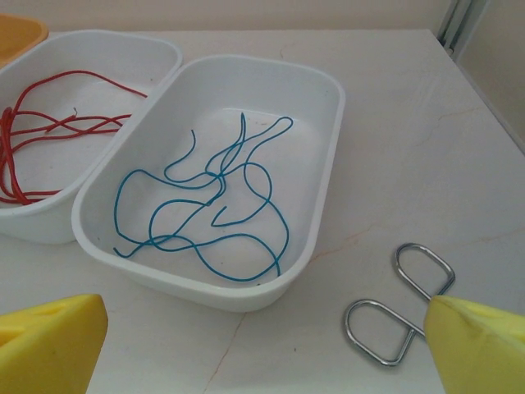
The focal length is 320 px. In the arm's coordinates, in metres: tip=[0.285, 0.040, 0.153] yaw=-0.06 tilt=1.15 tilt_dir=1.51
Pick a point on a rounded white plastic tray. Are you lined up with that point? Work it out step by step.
Rounded white plastic tray: at (205, 98)
Going straight down, the gripper lands at: (261, 389)
Error right in the picture: about -0.064 m
Error up in the picture: about 0.269 m
Picture right, in the arm's axes = (cos(yaw), sin(yaw)) = (cos(-0.06), sin(-0.06)) = (0.998, -0.060)
Picture up, in the arm's axes = (-sin(yaw), cos(yaw)) = (0.060, 0.998)
Move = error right * picture right + error up * picture up = -0.064 * (0.998, -0.060) + 0.269 * (0.060, 0.998) = (-0.048, 0.272) m
Target = tip + move = (0.285, 0.040) + (-0.048, 0.272) = (0.237, 0.312) m
Distance to move = sqrt((-0.048)^2 + 0.272^2) = 0.276 m
Lined up (within 0.02 m)? 0.276 >= 0.02, so no
